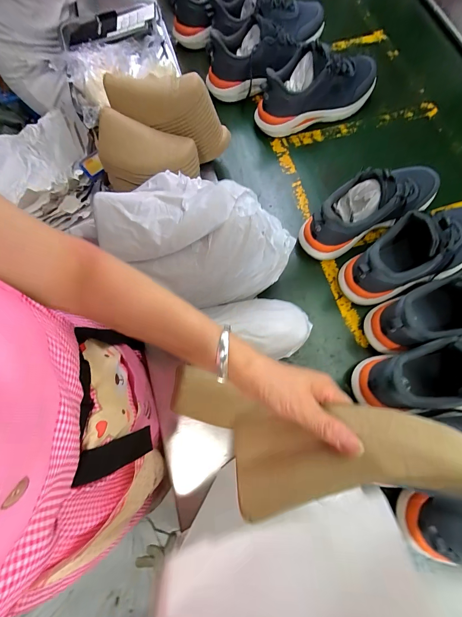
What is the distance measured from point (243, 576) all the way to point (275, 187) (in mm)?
684

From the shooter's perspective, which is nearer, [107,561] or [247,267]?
[247,267]

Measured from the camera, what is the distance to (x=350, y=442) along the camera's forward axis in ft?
0.789

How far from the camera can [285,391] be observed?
0.879ft

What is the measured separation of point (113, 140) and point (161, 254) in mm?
311

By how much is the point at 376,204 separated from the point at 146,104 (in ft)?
1.590

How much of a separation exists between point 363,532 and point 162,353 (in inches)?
18.22

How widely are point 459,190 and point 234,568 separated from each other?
884 mm

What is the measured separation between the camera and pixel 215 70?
0.752 metres

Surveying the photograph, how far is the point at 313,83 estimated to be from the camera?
65.9 centimetres

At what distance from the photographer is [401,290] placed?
0.568 metres

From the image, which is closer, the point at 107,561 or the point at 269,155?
the point at 269,155

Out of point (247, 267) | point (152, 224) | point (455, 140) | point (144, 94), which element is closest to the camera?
point (152, 224)

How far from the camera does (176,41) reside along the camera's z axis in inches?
33.67

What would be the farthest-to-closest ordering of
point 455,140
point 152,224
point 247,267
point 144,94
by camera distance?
point 455,140 → point 144,94 → point 247,267 → point 152,224

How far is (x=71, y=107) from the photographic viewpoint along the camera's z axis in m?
0.811

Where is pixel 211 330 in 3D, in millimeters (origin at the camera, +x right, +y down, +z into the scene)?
(-20, 22, 288)

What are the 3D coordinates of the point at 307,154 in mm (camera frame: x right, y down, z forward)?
(193, -386, 726)

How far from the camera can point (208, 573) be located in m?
0.188

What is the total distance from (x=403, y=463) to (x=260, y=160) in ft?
2.321

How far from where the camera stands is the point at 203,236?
1.281 feet

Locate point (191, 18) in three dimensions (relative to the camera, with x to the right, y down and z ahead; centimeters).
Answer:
(-10.6, -77.5, 77.4)
